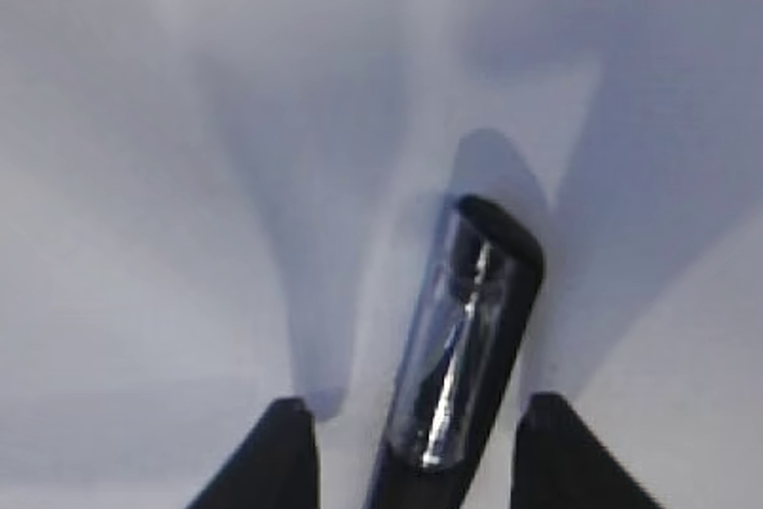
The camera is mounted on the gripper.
Q: Which ways, and how much each, should the gripper shift so its fingertips land on the pen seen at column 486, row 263? No need to be exact.
A: right: 9 millimeters, up: 25 millimeters, back: 3 millimeters
